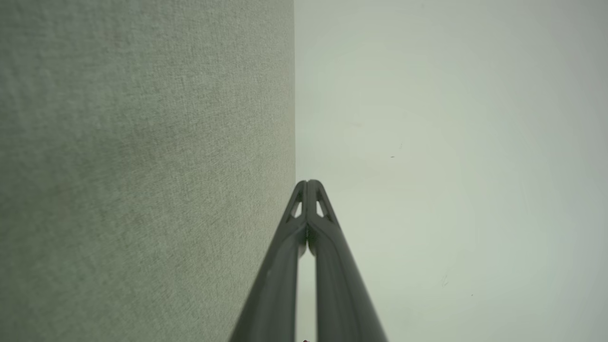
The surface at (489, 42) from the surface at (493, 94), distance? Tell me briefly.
As the crow flies, the surface at (489, 42) to the surface at (493, 94) is 8.4 centimetres.
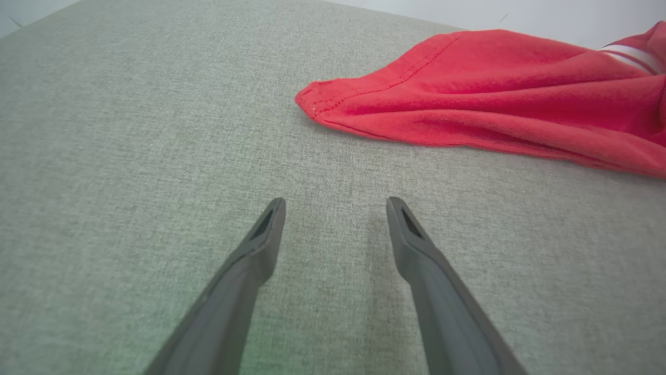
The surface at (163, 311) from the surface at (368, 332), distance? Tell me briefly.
As the crow flies, the surface at (163, 311) to the surface at (368, 332) is 7.3 centimetres.
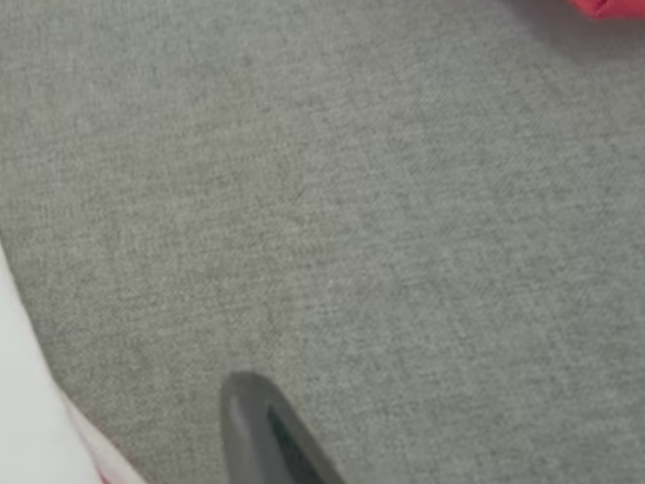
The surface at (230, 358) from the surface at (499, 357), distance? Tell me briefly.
As the crow flies, the surface at (230, 358) to the surface at (499, 357) is 4.3 centimetres.
